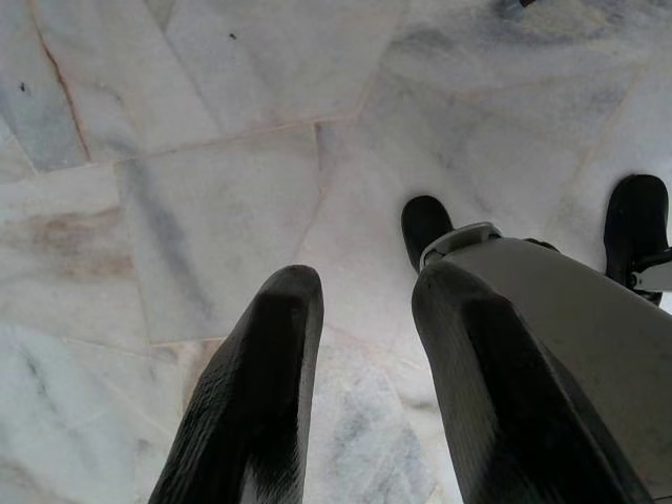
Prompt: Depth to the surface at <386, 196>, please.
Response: Looks like 64 centimeters.

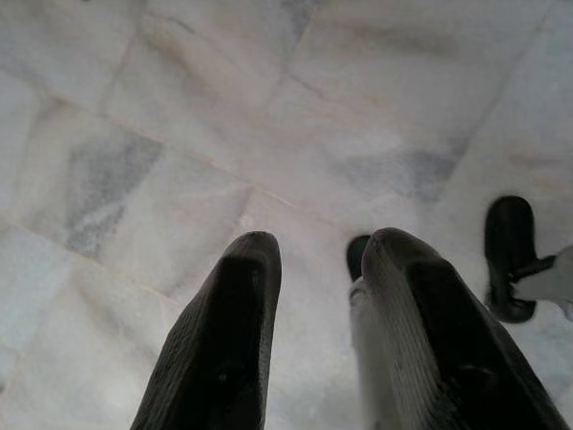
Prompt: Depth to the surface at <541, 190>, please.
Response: Looks like 60 centimeters.

